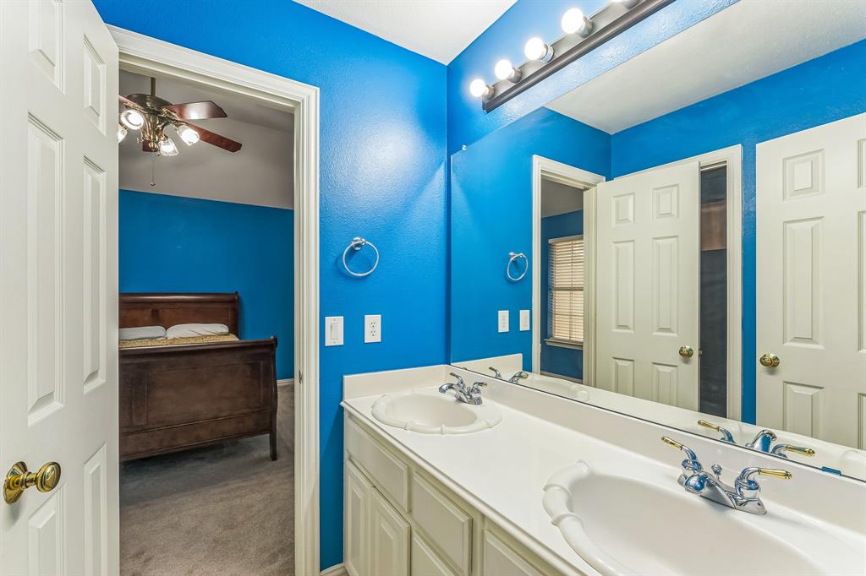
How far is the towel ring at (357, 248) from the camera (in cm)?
155.8
